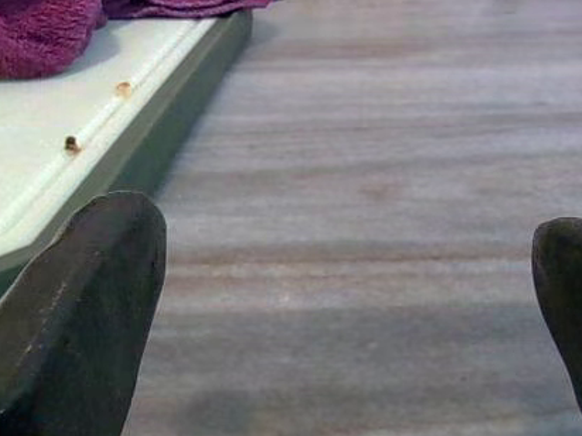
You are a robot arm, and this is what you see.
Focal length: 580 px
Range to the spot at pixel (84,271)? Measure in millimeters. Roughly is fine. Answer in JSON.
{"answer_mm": 72}
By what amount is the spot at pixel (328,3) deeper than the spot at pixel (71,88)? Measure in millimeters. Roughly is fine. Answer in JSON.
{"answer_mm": 188}
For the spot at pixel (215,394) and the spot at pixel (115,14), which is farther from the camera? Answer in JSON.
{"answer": "spot at pixel (115,14)"}
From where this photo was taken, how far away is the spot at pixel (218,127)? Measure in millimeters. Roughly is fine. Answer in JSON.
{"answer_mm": 255}
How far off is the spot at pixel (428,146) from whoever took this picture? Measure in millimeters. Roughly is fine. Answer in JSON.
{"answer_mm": 235}
